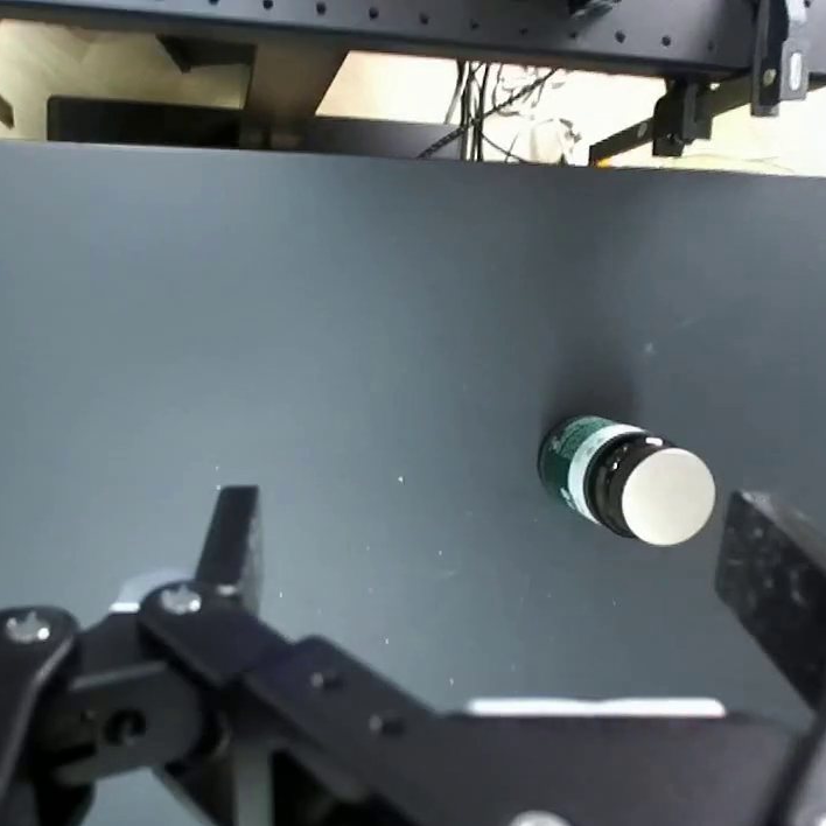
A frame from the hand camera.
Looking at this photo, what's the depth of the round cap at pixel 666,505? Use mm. roughly 480 mm
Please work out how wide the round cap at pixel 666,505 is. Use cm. roughly 5.5 cm
